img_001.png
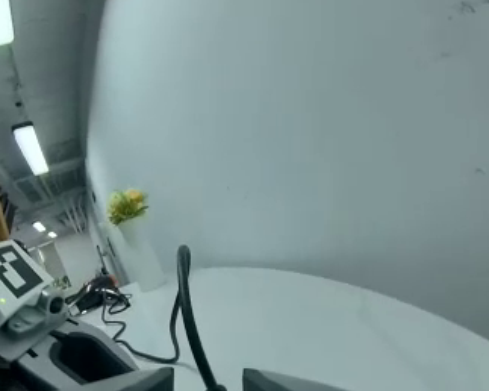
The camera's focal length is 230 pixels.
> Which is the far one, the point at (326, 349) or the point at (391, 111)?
point at (391, 111)
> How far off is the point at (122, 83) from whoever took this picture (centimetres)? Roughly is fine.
108
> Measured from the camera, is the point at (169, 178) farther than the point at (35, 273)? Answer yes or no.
Yes
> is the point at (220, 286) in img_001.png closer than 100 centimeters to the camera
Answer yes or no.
Yes
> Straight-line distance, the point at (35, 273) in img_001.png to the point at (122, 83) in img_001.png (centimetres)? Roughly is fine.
121
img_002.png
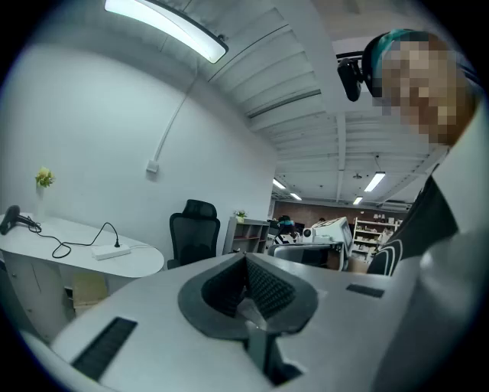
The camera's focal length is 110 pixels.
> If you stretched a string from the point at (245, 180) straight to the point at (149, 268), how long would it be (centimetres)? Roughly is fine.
152
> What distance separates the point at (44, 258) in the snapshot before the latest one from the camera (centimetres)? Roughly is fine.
289
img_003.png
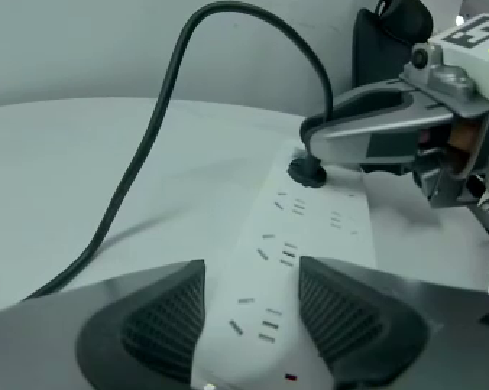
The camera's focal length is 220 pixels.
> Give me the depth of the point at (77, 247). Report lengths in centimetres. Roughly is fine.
14
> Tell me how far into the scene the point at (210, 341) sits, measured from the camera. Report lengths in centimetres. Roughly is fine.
10
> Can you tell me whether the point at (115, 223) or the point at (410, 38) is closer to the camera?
point at (115, 223)
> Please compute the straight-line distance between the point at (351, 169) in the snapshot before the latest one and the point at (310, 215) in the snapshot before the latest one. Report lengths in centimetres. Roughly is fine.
260
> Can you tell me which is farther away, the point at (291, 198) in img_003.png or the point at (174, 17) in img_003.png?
point at (174, 17) in img_003.png
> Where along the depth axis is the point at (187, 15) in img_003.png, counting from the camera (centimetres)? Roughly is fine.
30
